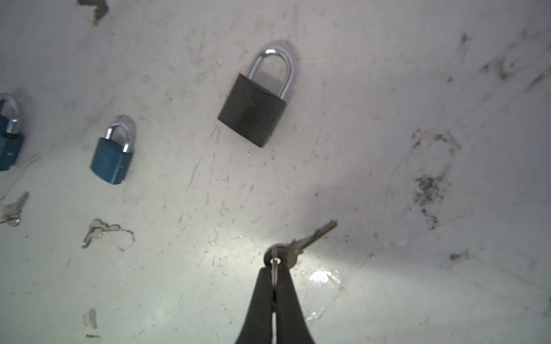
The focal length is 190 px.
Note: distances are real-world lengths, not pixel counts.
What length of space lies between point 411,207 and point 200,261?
14.0 cm

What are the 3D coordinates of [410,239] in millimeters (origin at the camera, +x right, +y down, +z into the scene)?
(76, 38, 106)

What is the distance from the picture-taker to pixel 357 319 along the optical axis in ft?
0.38

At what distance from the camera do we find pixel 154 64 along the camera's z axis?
0.14 meters

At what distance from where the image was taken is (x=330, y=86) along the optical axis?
0.11 meters

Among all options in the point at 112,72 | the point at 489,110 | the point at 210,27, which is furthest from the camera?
the point at 112,72

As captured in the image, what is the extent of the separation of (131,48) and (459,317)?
0.845ft

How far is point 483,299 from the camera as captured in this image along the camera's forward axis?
101 mm

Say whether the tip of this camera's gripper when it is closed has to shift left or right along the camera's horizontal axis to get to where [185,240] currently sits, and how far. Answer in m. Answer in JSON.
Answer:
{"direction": "left", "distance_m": 0.063}

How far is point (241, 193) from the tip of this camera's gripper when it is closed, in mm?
52

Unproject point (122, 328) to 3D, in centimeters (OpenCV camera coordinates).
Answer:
(-12.8, 13.0, 16.5)

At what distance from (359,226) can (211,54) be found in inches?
5.32

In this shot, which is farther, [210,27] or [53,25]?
[53,25]

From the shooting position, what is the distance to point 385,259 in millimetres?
110

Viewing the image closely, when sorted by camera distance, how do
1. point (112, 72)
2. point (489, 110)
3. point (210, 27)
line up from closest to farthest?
1. point (489, 110)
2. point (210, 27)
3. point (112, 72)

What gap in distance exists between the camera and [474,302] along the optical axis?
0.10 metres

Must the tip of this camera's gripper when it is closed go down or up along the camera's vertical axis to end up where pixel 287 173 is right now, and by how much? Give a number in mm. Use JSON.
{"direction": "up", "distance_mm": 47}

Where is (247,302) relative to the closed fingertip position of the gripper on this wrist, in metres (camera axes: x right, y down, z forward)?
(-0.016, 0.038, 0.040)

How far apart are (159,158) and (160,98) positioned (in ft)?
0.13

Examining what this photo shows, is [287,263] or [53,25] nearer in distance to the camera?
[287,263]

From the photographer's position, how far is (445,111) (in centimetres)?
9.7

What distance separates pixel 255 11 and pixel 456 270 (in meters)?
0.18

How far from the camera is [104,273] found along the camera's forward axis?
0.541 feet

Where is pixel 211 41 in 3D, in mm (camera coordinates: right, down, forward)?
(-39, -75, 124)

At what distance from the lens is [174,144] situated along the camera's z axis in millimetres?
137

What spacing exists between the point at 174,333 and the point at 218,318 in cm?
4.4
